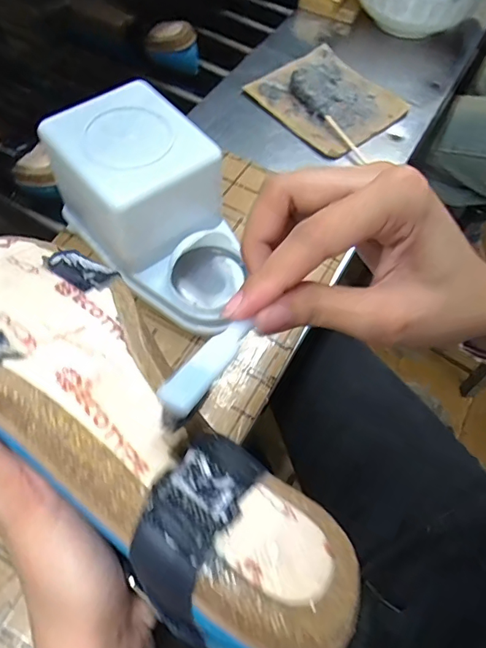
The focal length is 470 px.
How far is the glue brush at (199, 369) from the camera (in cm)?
17.4
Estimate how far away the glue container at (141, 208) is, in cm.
37.3
